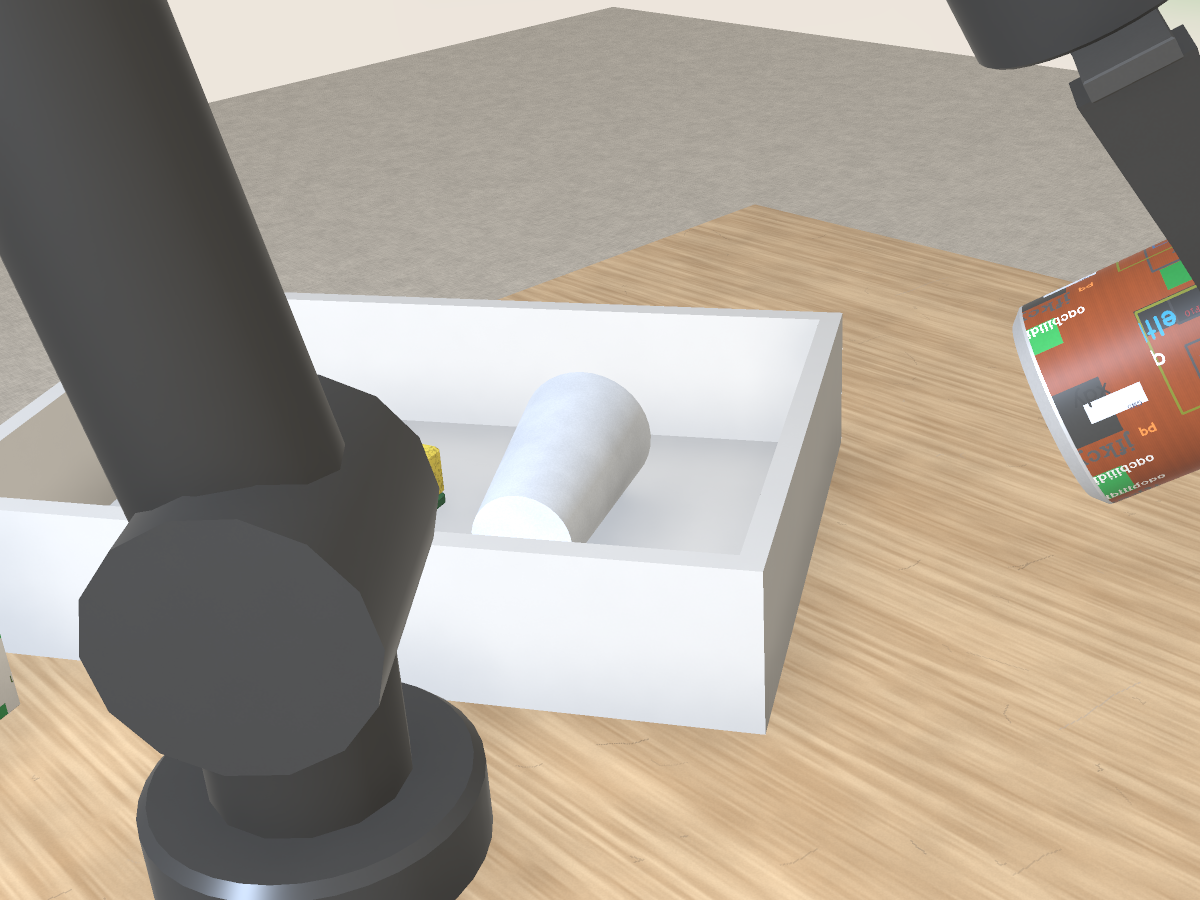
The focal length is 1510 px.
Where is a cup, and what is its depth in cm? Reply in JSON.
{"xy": [566, 461], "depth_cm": 68.5}
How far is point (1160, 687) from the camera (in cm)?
60.6
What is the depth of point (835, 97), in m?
5.075
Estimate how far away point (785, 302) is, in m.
1.005
